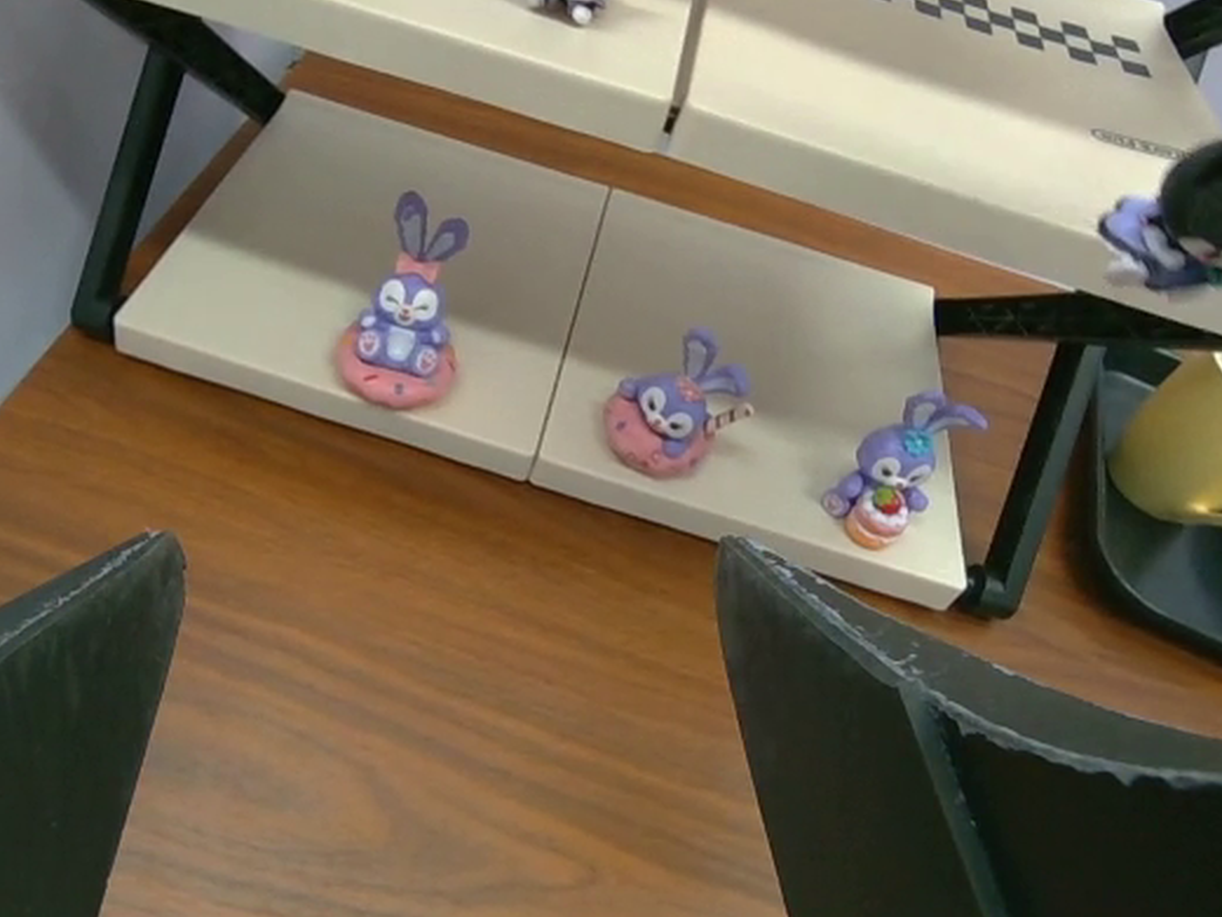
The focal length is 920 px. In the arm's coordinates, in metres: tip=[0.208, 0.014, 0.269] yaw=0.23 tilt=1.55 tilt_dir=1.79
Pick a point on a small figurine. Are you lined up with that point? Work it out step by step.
Small figurine: at (662, 425)
Going straight down, the gripper lands at: (356, 913)
Error right in the image ~ 0.125 m
Error up in the image ~ 0.201 m
Image right, in the arm's axes = (cos(yaw), sin(yaw)) = (cos(0.23), sin(0.23)) = (0.974, 0.228)
Image up, in the arm's axes = (-sin(yaw), cos(yaw)) = (-0.228, 0.974)
Move = error right * image right + error up * image up = 0.125 * (0.974, 0.228) + 0.201 * (-0.228, 0.974) = (0.076, 0.224) m
Target = tip + move = (0.208, 0.014) + (0.076, 0.224) = (0.284, 0.238) m
Length of the move = sqrt(0.076**2 + 0.224**2) = 0.237 m
Lined up (within 0.02 m)? 0.237 >= 0.02, so no
